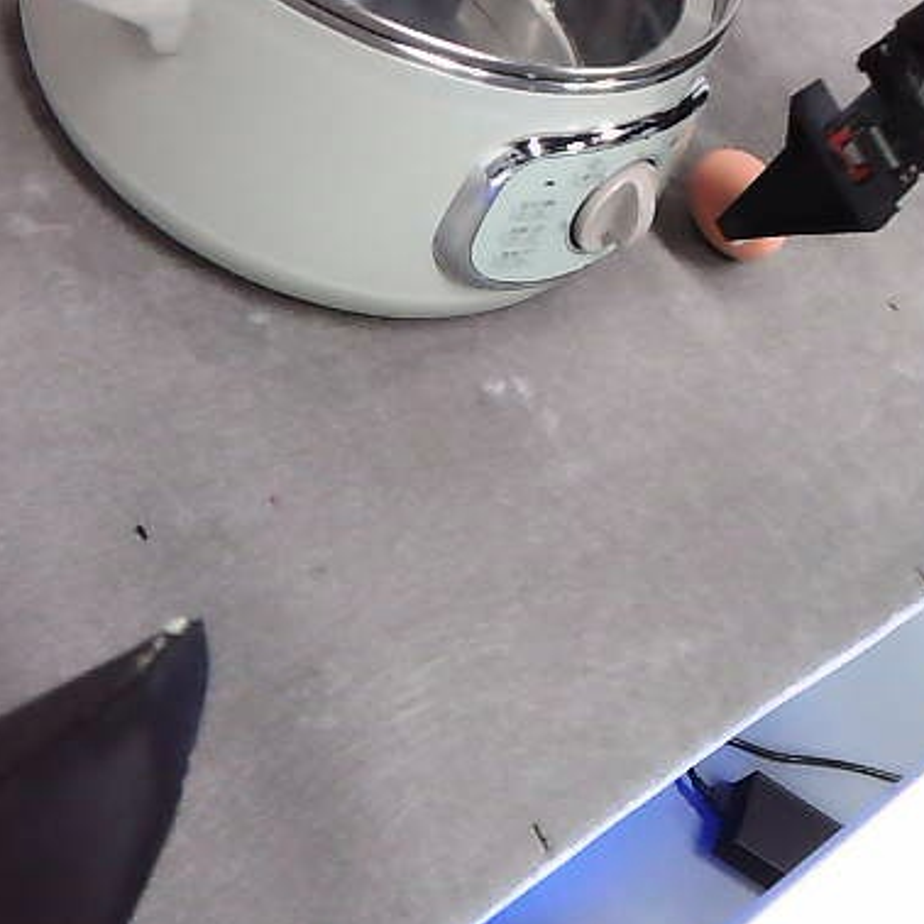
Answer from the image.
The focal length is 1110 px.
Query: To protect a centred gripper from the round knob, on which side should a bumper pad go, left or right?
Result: right
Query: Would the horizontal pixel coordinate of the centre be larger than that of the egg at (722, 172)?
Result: no
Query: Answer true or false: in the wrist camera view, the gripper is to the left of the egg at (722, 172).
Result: true
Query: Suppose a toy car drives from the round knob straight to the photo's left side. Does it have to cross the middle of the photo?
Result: yes
